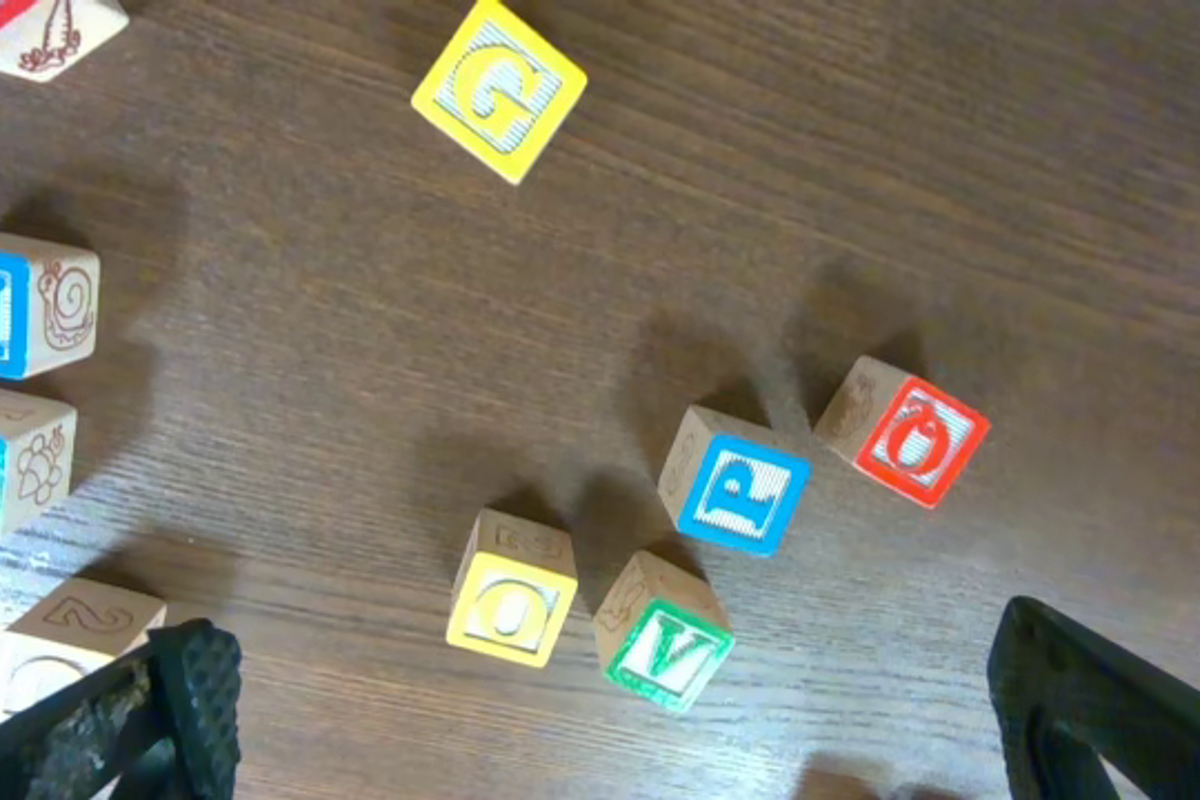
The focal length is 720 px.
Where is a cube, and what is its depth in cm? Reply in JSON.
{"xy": [498, 90], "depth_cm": 16.8}
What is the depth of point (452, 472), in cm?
22.3
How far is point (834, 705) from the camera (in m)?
0.259
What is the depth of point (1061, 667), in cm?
7.5
